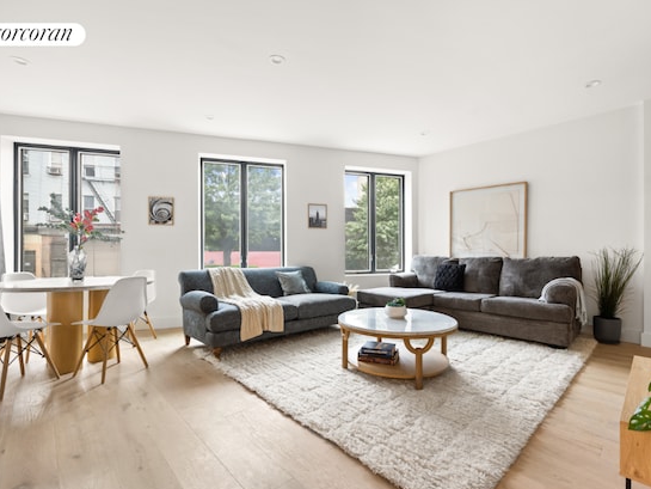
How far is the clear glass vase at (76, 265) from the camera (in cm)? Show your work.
Opposite edges: (77, 246), (77, 280)
Actual size ≈ 32.1 cm
Apparent size = 280 − 246 = 34 px
Focal length ≈ 360 px
Depth = focal length × actual size / apparent size = 360 × 32.1 / 34 = 339.9 cm
